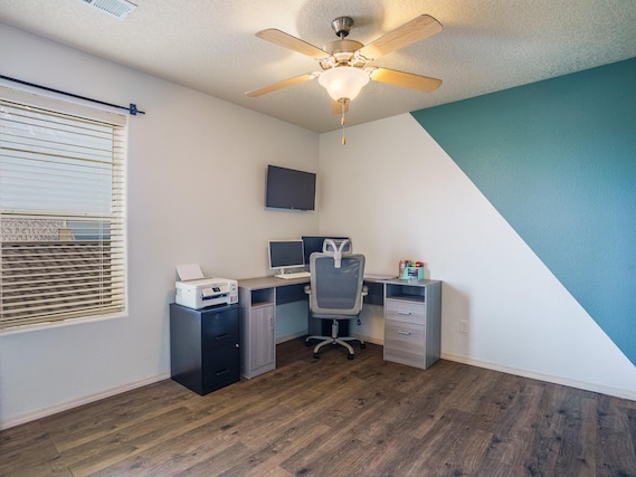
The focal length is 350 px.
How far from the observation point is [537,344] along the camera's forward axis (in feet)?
10.6

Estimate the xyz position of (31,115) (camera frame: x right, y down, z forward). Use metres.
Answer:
(-1.98, -0.85, 2.39)

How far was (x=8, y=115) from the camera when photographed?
230 cm

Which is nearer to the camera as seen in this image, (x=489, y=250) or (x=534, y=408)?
(x=534, y=408)

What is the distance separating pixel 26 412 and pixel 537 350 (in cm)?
403

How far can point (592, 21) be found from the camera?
225 centimetres

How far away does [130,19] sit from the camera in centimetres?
217

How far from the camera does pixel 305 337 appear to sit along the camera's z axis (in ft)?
14.4

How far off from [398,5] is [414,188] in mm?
2135

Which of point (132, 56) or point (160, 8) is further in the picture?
point (132, 56)

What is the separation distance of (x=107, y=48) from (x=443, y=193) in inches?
127

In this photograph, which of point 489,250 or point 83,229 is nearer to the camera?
point 83,229

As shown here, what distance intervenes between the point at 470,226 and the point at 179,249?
111 inches

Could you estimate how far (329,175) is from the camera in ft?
15.4

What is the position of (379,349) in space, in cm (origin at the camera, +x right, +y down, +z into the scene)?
(69, 125, 402)

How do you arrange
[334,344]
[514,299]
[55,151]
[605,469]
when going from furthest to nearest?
[334,344] → [514,299] → [55,151] → [605,469]

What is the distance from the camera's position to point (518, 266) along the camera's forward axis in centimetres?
331

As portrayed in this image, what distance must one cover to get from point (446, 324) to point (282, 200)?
2.25m

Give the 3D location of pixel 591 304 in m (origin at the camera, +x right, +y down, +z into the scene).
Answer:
(2.26, 0.54, 2.99)

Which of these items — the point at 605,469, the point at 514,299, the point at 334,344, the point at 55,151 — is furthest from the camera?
the point at 334,344

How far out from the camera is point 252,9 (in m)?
2.10

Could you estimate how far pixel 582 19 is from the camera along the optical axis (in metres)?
2.23

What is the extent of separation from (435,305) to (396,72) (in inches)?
90.3
